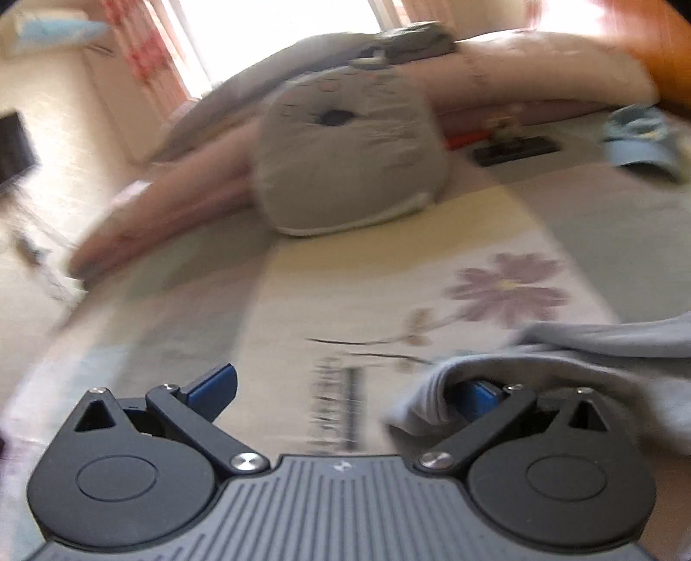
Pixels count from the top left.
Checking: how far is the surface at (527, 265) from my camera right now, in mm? 264 mm
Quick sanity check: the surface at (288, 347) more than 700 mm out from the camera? No
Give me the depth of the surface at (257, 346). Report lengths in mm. 312 mm
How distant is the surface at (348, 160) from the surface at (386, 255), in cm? 16.1 cm
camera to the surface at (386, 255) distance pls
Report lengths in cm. 35.8 cm
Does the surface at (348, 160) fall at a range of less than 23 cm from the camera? No
